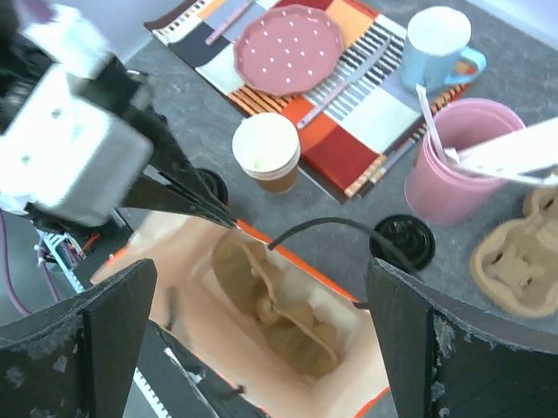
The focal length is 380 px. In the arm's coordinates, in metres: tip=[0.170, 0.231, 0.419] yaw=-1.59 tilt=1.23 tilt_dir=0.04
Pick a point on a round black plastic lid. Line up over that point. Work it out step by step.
Round black plastic lid: at (405, 231)
Going straight down, the gripper lands at: (314, 330)
Gap right in the picture ≈ 0.138 m
Gap up in the picture ≈ 0.131 m
Picture right, in the arm's axes = (cos(yaw), sin(yaw)) = (cos(-1.59), sin(-1.59)) = (-0.019, -1.000)
Picture up, in the arm's axes = (-sin(yaw), cos(yaw)) = (1.000, -0.019)
Move = gap right · picture right + gap up · picture up = 0.138 · (-0.019, -1.000) + 0.131 · (1.000, -0.019) = (0.128, -0.140) m
Target = tip + move = (0.170, 0.231) + (0.128, -0.140) = (0.298, 0.091) m
Length of the move = √(0.128² + (-0.140)²) = 0.190 m
Lined up before the move (within 0.02 m)? 0.190 ≥ 0.02, so no
